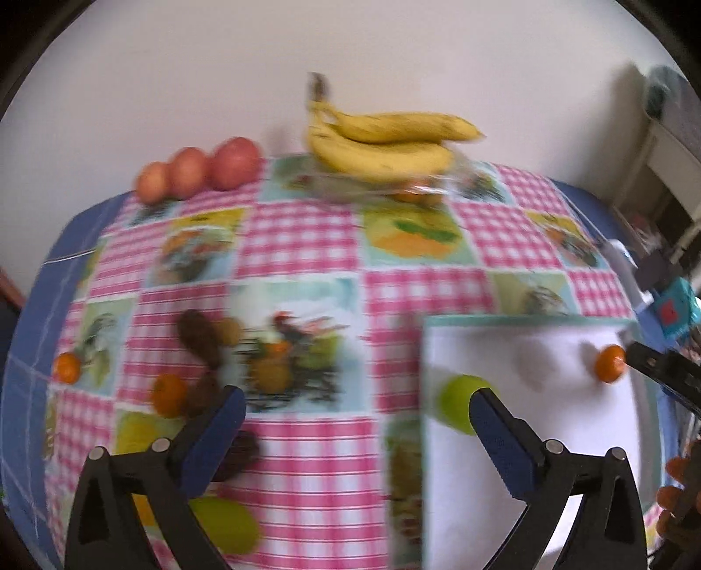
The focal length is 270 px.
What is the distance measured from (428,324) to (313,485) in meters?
0.14

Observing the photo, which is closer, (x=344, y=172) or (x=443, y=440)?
(x=443, y=440)

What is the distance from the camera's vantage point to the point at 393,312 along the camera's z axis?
8.87 inches

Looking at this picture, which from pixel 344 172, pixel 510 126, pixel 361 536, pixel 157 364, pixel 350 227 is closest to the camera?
pixel 361 536

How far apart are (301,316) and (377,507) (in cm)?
16.3

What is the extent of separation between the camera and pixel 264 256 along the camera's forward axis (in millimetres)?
251

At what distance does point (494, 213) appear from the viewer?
11.99 inches

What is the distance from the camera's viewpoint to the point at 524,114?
29.4cm

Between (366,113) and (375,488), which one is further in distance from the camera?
(366,113)

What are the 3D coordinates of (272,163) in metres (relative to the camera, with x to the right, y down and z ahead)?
(-0.128, -0.224, 0.360)

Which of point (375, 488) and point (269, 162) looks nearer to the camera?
point (375, 488)

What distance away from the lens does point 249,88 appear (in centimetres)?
27.2

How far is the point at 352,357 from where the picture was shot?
208 mm

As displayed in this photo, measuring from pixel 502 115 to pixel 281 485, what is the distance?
549mm

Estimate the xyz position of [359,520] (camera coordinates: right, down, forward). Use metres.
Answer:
(0.003, 0.146, 0.144)

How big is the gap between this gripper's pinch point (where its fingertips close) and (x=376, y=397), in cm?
7.0

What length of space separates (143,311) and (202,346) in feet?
0.38

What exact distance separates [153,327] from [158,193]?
237 mm

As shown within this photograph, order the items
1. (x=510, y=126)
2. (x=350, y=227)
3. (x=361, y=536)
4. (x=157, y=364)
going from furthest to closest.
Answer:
1. (x=510, y=126)
2. (x=350, y=227)
3. (x=157, y=364)
4. (x=361, y=536)

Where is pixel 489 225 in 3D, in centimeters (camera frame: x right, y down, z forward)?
(16.2, -10.0, 28.5)

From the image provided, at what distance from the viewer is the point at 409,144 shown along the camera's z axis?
0.27m

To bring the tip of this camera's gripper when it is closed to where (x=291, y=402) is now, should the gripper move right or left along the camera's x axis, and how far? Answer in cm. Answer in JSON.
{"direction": "left", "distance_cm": 4.7}

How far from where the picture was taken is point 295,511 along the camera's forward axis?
14.6cm

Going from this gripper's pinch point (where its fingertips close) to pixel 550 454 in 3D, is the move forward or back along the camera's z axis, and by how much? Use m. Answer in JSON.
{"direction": "back", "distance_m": 0.073}

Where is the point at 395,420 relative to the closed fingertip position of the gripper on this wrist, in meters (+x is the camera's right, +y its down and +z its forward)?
(0.030, 0.047, 0.051)

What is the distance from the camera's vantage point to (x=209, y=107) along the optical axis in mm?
283

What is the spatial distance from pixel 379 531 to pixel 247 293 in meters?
0.22
